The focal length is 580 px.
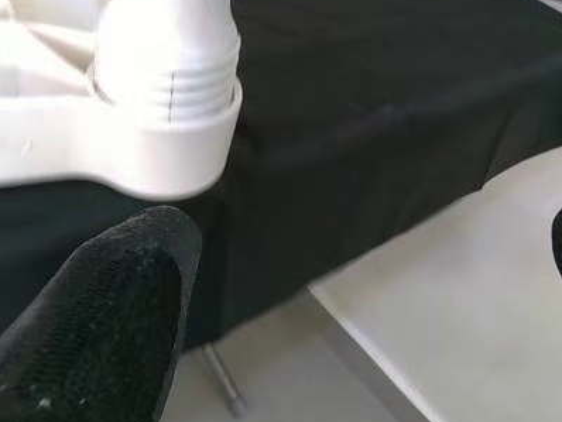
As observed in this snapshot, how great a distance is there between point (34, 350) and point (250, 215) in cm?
24.9

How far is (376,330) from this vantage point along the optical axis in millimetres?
924

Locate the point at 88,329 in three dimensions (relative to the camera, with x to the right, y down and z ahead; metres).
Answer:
(-0.021, 0.013, 0.069)

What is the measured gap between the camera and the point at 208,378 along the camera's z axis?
2.983 ft

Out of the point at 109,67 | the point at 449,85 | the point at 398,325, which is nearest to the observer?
the point at 109,67

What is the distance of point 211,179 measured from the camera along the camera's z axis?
279mm

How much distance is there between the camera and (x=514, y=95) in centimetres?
46.7

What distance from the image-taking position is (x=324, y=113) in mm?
349

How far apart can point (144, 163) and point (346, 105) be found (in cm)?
15.3

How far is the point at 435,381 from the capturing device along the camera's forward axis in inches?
34.74

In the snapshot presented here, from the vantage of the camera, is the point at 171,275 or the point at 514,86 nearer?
the point at 171,275

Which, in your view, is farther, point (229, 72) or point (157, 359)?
point (229, 72)

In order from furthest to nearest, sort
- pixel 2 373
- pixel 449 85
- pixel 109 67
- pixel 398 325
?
pixel 398 325 → pixel 449 85 → pixel 109 67 → pixel 2 373

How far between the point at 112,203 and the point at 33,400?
0.201 m

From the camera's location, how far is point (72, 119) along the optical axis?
240 millimetres

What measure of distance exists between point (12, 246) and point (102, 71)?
7.6 cm

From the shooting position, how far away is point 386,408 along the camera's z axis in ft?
3.036

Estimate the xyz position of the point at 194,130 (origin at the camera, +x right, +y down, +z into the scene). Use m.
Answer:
(-0.037, -0.035, 0.251)

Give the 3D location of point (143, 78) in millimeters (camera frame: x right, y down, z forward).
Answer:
(-55, -53, 234)

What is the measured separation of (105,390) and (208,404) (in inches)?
34.25

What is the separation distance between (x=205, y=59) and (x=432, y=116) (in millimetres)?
216

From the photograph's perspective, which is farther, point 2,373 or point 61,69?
point 61,69

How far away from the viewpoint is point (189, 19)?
22.6cm
